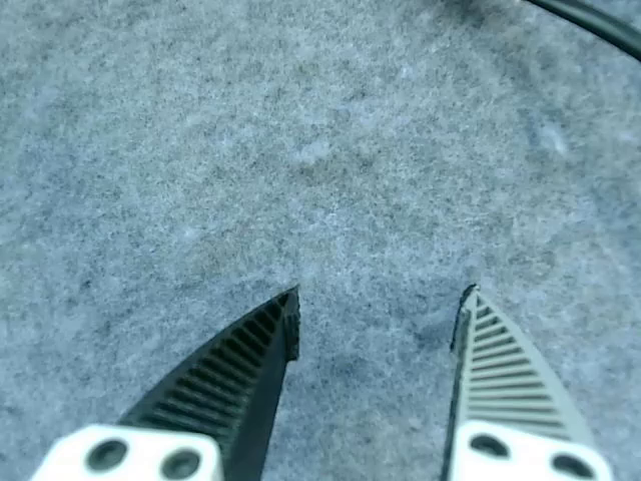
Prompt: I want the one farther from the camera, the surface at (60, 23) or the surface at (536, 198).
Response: The surface at (60, 23)

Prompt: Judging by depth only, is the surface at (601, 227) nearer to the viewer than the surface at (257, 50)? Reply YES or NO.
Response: YES

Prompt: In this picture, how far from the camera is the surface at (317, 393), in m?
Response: 0.132 m

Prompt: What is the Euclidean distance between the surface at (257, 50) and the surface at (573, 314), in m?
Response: 0.123 m

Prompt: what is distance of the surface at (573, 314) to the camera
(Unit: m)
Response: 0.123 m

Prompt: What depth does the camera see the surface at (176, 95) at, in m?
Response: 0.151 m

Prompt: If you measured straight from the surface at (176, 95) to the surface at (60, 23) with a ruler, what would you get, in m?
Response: 0.054 m

